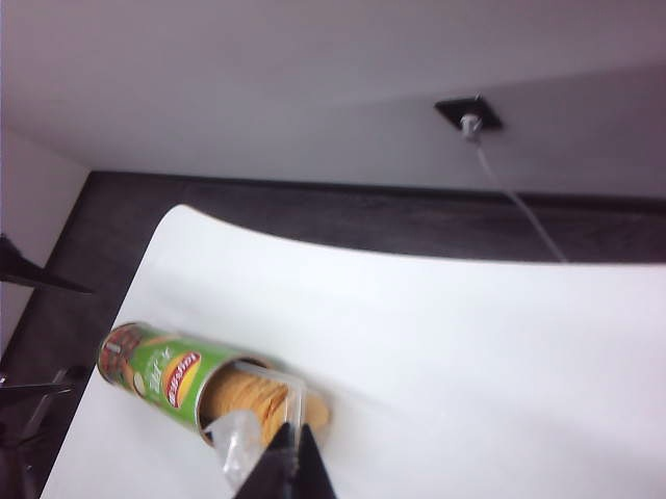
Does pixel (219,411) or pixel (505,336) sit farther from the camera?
pixel (219,411)
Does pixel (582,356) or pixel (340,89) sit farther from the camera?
pixel (340,89)
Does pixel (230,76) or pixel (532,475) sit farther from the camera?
pixel (230,76)
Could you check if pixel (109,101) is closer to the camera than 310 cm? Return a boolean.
true
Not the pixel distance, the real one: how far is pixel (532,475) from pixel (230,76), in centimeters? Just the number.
93.1
